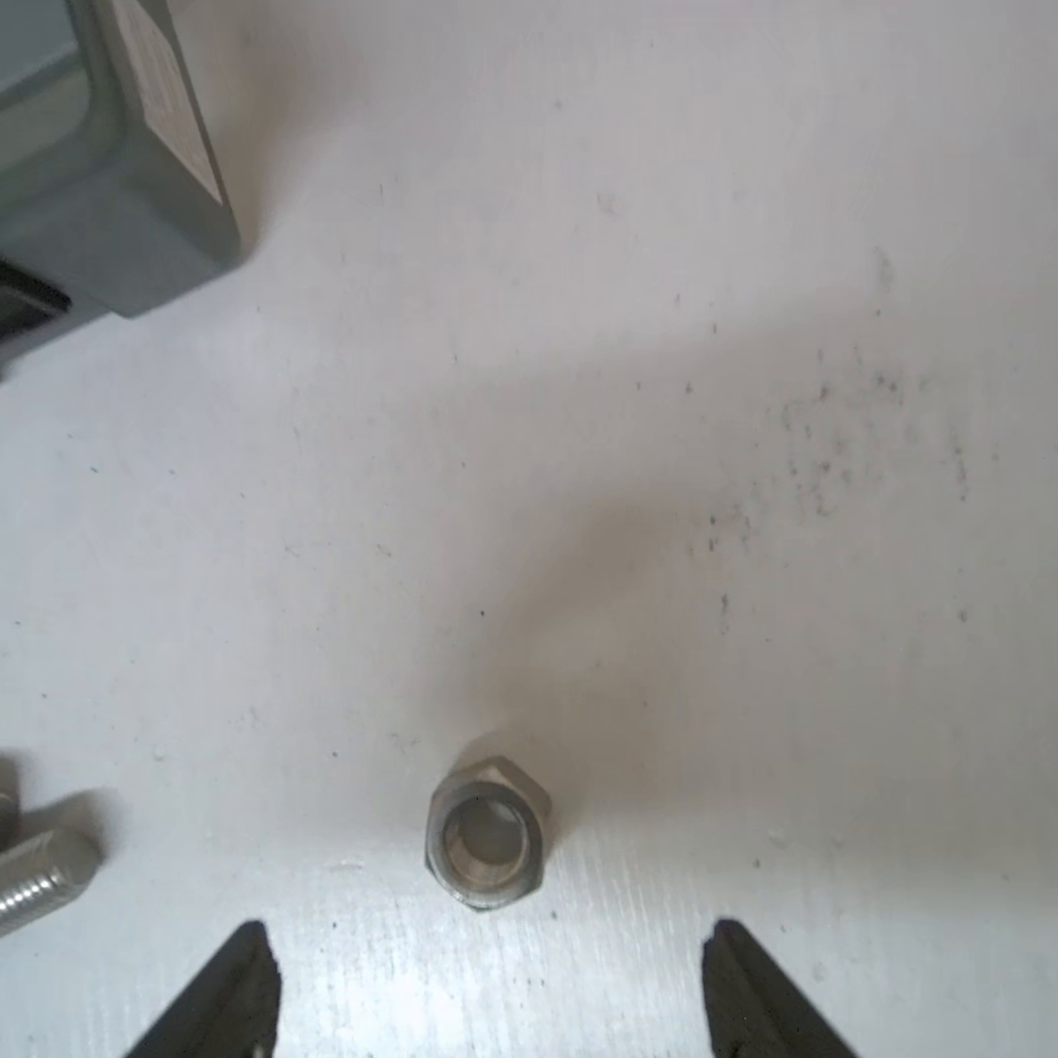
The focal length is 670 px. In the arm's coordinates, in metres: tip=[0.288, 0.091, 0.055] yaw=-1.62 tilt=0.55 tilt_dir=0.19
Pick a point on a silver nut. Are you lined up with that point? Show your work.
Silver nut: pixel (490, 807)
Spot straight below the gripper: (502, 892)
Error right in the image ≈ -0.004 m
Error up in the image ≈ 0.014 m
Image right, in the arm's axes = (cos(yaw), sin(yaw)) = (cos(-1.62), sin(-1.62)) = (-0.049, -0.999)
Image up, in the arm's axes = (-sin(yaw), cos(yaw)) = (0.999, -0.049)
Move = error right × image right + error up × image up = -0.004 × (-0.049, -0.999) + 0.014 × (0.999, -0.049) = (0.014, 0.003) m
Goal = tip + move = (0.288, 0.091) + (0.014, 0.003) = (0.302, 0.094) m
Length of the move = √(0.014² + 0.003²) = 0.014 m
Lined up (within 0.02 m)? 0.014 < 0.02, so yes
